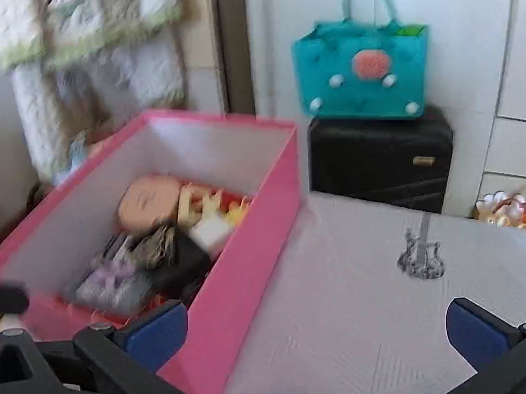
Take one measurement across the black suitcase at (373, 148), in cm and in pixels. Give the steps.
Physical size ≈ 35.2 cm
Endpoints: (308, 136), (450, 163)
Size in pixels = √((450 − 308)² + (163 − 136)²) = 145 px
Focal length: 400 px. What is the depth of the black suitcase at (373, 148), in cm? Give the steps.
Depth = focal length × physical size / size in pixels = 400 × 35.2 / 145 = 97.1 cm
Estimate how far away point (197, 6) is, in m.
1.13
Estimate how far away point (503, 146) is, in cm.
109.7
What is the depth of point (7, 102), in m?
1.20
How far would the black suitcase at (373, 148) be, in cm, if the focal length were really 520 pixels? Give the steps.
Depth = focal length × physical size / size in pixels = 520 × 35.2 / 145 = 126.2 cm
